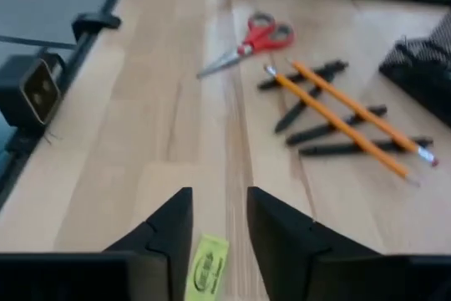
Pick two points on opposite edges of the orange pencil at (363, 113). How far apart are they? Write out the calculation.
True size ≈ 17.3 cm
Edges: (292, 64), (437, 164)
Apparent size = √((437 − 292)² + (164 − 64)²) = 176 px
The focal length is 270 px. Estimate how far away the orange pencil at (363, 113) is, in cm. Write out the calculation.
Distance from the camera = focal length × true size / apparent size = 270 × 17.3 / 176 = 26.5 cm
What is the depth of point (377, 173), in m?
0.242
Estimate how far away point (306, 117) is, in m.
0.282
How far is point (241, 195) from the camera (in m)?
0.215
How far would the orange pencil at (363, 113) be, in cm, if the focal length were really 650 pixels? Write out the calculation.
Distance from the camera = focal length × true size / apparent size = 650 × 17.3 / 176 = 63.9 cm
